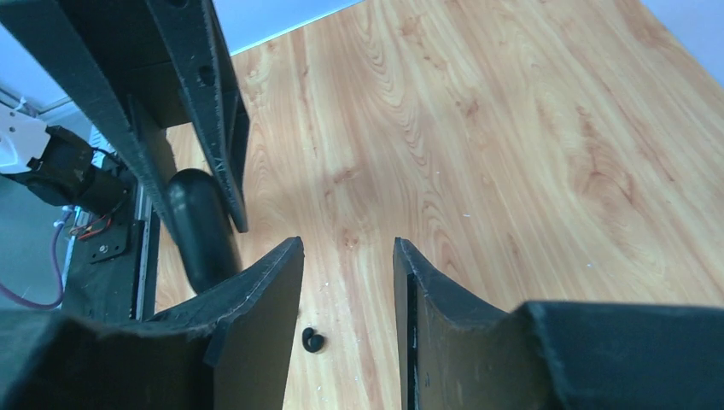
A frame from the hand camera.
Distance of point (x=220, y=46) from the lens in m? Just the number.
=> 0.176
Check whether the distance from the camera to point (x=94, y=24) exceeds 0.1 m. Return a boolean.
=> true
Check: point (x=695, y=55) nearer than 0.8 m to camera? Return a boolean.
=> true
Not the pixel distance, the real one: how far is point (x=442, y=119) from point (x=695, y=55) in m? Just the number.
=> 0.283
For this image, determine the depth of point (x=442, y=119). (in m) Just the number.
=> 0.470
From where this photo was taken, how far away is point (x=106, y=319) in m? Just the number.
=> 0.486
